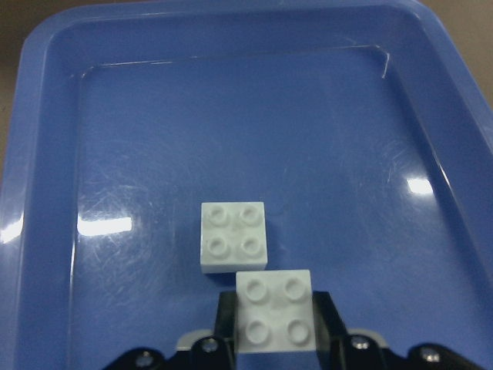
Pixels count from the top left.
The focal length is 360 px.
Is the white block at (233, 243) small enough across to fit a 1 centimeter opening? No.
